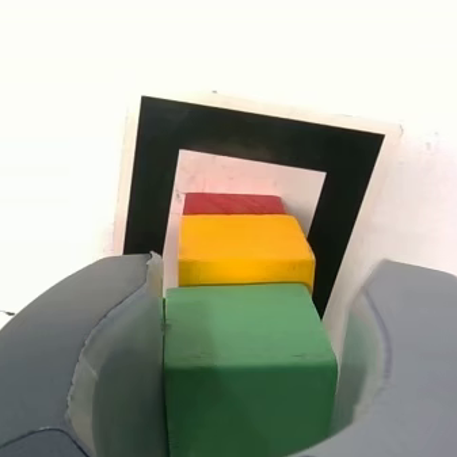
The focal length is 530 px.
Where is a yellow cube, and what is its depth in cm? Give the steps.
Position in the image: (225, 250)
Edge pixels: (179, 248), (312, 252)
Apparent size = √((312 − 179)² + (252 − 248)²) = 133 px
Physical size ≈ 3.9 cm
Distance from the camera = focal length × physical size / apparent size = 530 × 3.9 / 133 = 15.5 cm
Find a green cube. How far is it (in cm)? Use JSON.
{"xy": [267, 396], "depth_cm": 12.1}
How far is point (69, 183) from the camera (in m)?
0.229
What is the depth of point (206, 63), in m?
0.200
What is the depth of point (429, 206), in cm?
21.9
